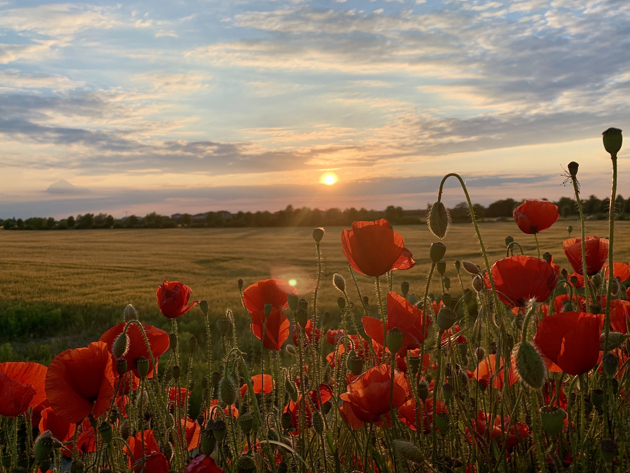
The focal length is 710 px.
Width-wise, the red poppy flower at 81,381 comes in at 5.5 cm.
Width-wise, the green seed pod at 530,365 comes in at 1.4 cm.
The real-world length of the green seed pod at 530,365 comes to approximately 2.5 cm.
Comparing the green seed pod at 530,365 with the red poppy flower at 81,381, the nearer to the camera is the green seed pod.
